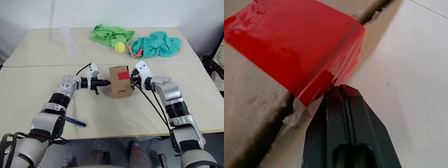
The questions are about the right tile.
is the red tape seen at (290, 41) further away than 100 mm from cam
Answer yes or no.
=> no
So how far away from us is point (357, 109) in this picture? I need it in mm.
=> Its depth is about 69 mm.
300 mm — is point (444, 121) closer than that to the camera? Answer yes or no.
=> yes
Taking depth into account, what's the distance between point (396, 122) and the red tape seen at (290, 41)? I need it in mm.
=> 93 mm or so.
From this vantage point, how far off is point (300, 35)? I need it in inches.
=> Estimated at 2.9 in.
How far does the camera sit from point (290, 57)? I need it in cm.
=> Its depth is about 7.0 cm.
